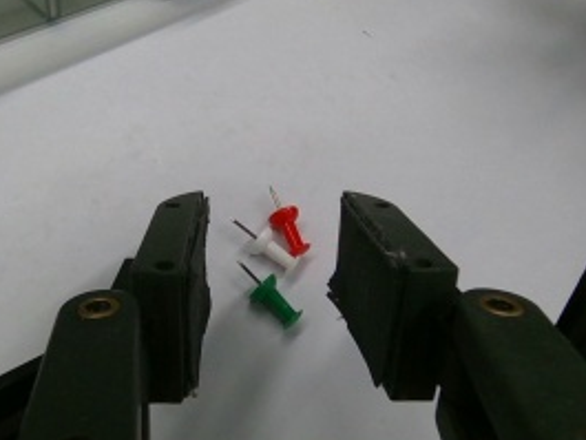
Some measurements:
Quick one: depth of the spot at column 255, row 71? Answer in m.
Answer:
0.182
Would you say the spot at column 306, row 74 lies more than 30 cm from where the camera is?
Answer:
no
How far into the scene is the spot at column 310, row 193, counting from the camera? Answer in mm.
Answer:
155
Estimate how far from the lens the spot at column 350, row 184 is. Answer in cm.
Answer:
16.2
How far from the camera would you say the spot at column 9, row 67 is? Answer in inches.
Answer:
5.9
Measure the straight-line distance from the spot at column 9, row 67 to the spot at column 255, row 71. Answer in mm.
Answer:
85
